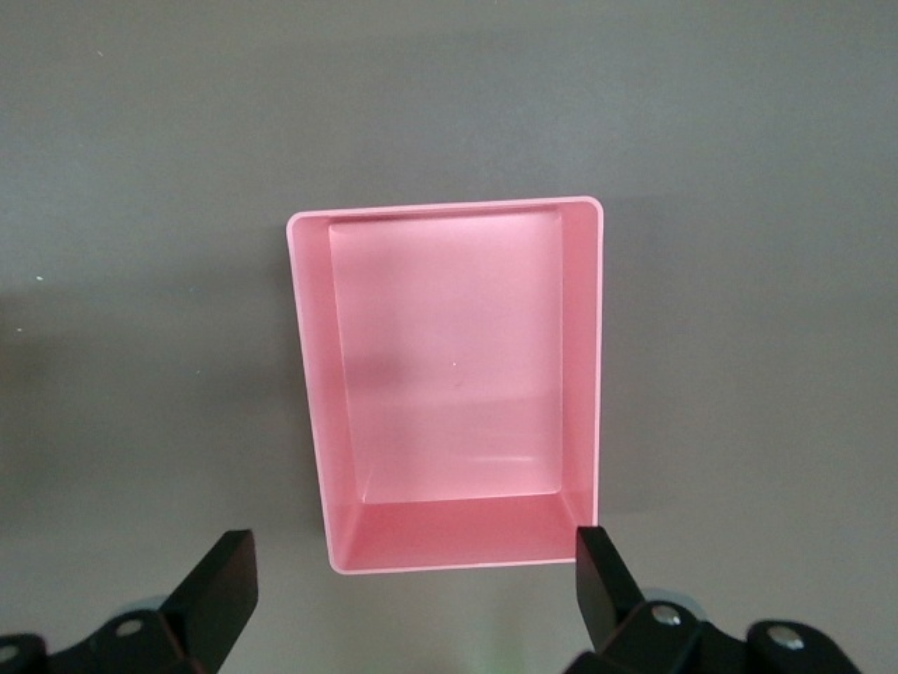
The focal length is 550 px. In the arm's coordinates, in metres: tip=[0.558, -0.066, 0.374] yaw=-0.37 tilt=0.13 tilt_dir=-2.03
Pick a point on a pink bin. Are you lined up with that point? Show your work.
Pink bin: pixel (451, 316)
Going straight down, the gripper lands at: (441, 306)
Gap right in the picture ≈ 0.009 m
Gap up in the picture ≈ -0.009 m
Picture right, in the arm's axes = (cos(yaw), sin(yaw)) = (cos(-0.37), sin(-0.37)) = (0.932, -0.362)
Picture up, in the arm's axes = (-sin(yaw), cos(yaw)) = (0.362, 0.932)
Move = gap right × picture right + gap up × picture up = 0.009 × (0.932, -0.362) + (-0.009) × (0.362, 0.932) = (0.005, -0.012) m
Goal = tip + move = (0.558, -0.066) + (0.005, -0.012) = (0.563, -0.078) m
Distance to move = √(0.005² + (-0.012)²) = 0.013 m
Lined up (within 0.02 m)? 0.013 < 0.02, so yes
